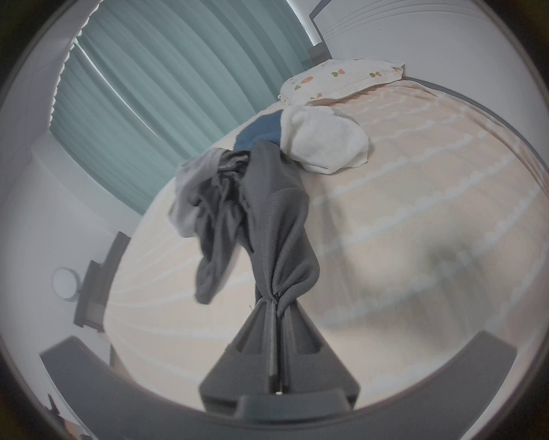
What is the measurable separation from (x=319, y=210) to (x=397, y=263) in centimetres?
12.1

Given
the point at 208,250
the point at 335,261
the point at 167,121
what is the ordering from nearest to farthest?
1. the point at 335,261
2. the point at 208,250
3. the point at 167,121

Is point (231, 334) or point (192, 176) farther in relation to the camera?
point (192, 176)

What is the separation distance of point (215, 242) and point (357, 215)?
221mm

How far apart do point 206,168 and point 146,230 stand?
86.3cm

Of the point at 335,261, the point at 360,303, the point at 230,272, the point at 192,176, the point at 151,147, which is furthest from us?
the point at 151,147

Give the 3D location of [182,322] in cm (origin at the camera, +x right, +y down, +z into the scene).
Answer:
(-17.5, 19.5, 22.0)

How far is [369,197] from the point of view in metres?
0.174

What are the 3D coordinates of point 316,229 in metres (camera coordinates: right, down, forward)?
(0.057, 0.013, 0.193)

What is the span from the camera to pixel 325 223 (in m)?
0.190

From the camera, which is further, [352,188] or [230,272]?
[230,272]

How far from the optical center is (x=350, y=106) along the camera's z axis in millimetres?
335

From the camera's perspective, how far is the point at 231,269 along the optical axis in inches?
9.18

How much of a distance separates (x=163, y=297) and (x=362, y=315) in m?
0.421

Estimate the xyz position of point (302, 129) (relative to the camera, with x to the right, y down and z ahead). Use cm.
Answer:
(4.3, -13.5, 20.0)

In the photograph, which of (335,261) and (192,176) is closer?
(335,261)

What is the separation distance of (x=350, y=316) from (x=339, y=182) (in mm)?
181

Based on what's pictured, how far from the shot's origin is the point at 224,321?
18.4cm

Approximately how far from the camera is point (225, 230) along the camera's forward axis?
9.68 inches

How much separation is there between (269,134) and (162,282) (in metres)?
0.454

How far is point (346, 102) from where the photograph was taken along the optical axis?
35.7 cm

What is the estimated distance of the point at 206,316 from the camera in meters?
0.203

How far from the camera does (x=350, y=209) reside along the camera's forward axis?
182 millimetres
